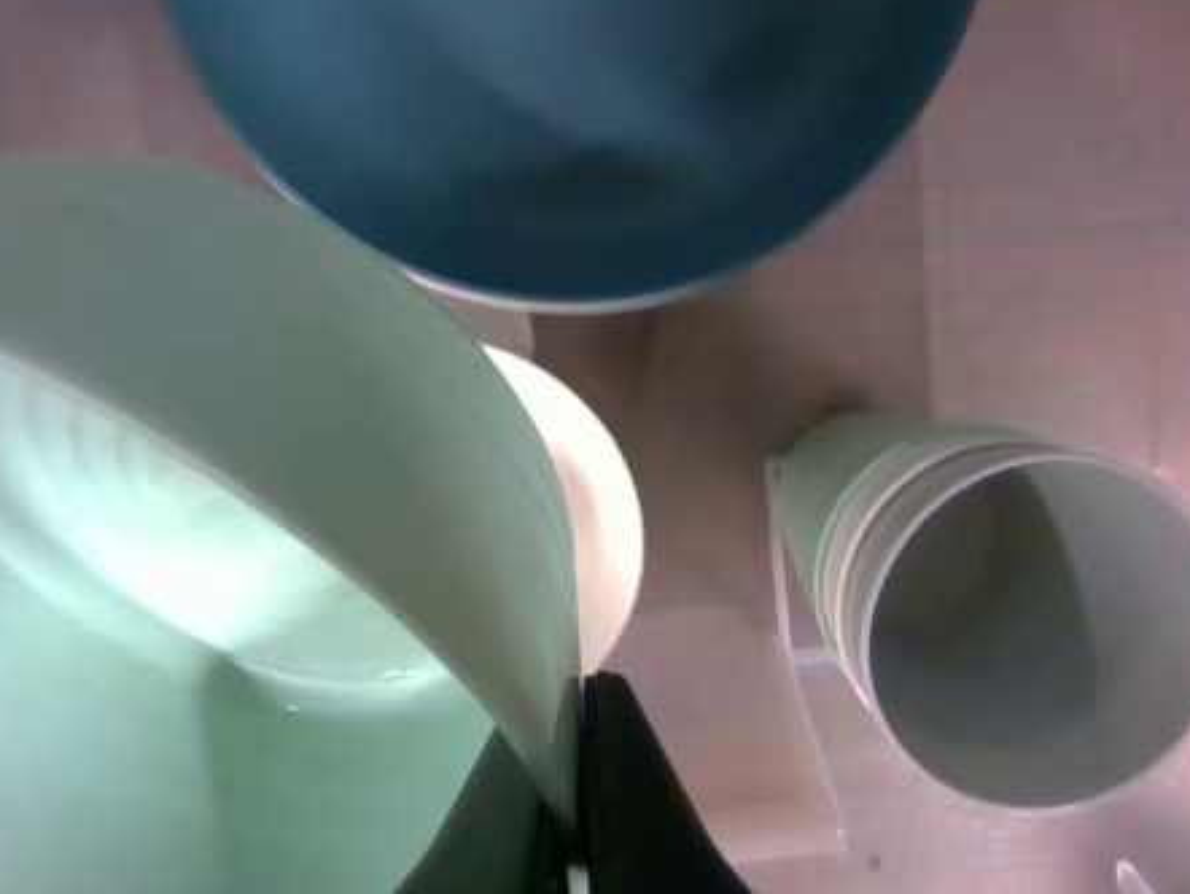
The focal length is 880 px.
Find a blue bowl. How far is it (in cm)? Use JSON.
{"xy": [580, 87], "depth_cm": 25.5}
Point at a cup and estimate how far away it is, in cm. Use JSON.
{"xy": [1040, 628], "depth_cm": 22.6}
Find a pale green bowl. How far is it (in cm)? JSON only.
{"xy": [71, 545], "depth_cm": 13.6}
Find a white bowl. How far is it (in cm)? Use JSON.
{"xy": [601, 507], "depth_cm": 23.2}
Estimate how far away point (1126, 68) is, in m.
0.28
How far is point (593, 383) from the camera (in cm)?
29.7
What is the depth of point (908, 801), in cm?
32.7
